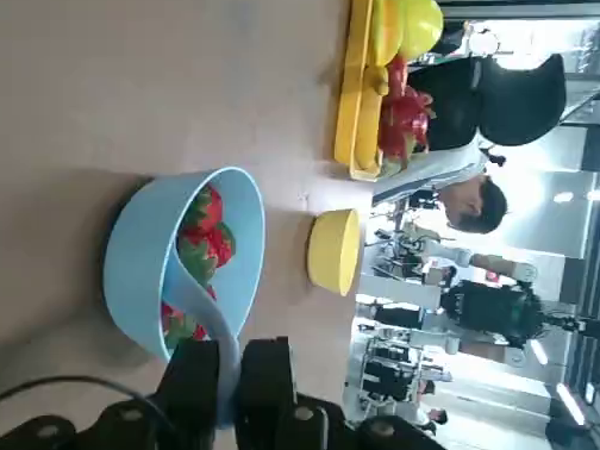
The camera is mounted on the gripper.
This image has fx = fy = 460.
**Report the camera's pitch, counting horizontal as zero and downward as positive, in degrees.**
~17°.

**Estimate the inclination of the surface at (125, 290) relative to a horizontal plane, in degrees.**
~78°.

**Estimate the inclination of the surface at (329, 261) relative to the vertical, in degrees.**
~14°.

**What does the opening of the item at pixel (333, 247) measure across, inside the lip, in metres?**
~0.111m.

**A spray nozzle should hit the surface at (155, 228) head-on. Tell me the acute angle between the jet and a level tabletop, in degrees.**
~13°.

